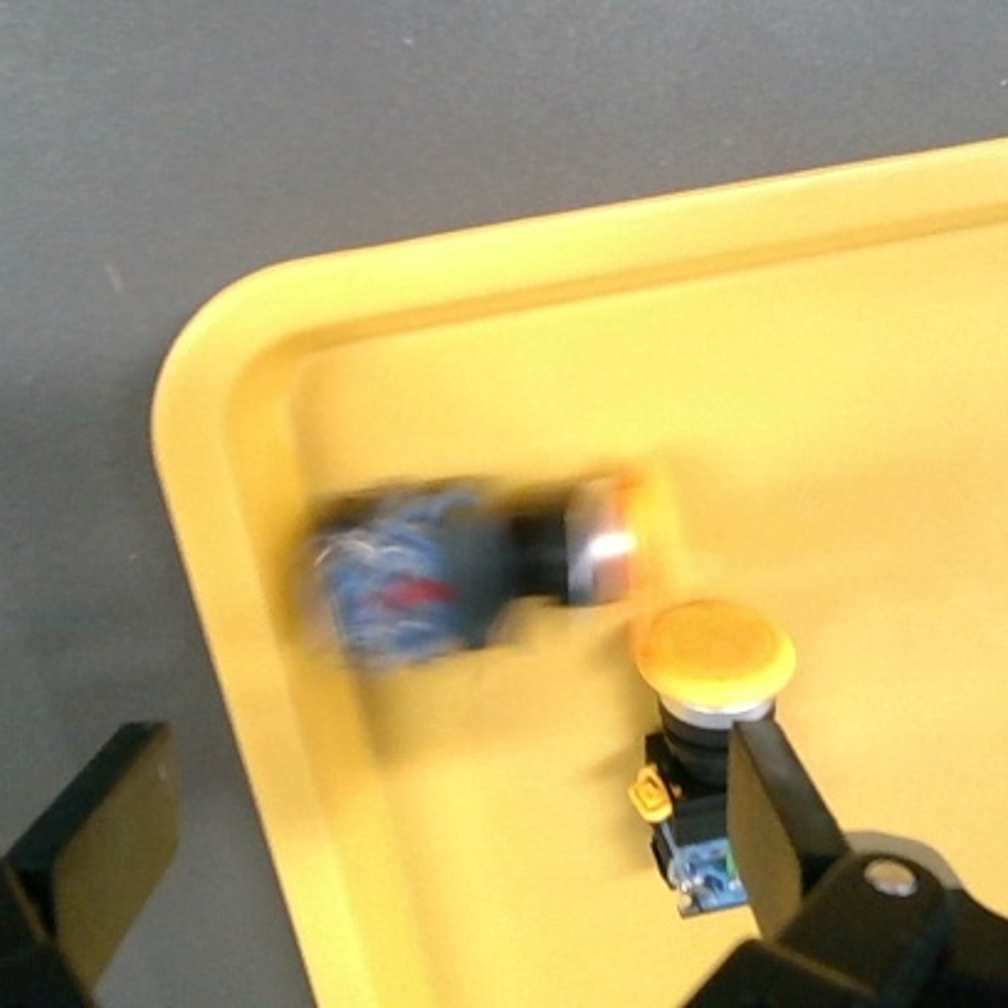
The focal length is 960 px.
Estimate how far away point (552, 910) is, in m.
0.28
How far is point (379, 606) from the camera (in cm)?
22.1
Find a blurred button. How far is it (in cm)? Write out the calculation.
Pixel: (453, 562)
Edges: (312, 595), (625, 522)
Span in pixels = √((625 - 312)² + (595 - 522)²) = 321 px
True span ≈ 7.7 cm
Depth = focal length × true span / span in pixels = 960 × 7.7 / 321 = 23.0 cm
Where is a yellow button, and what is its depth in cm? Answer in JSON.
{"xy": [707, 655], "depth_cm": 23.4}
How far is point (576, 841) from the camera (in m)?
0.27
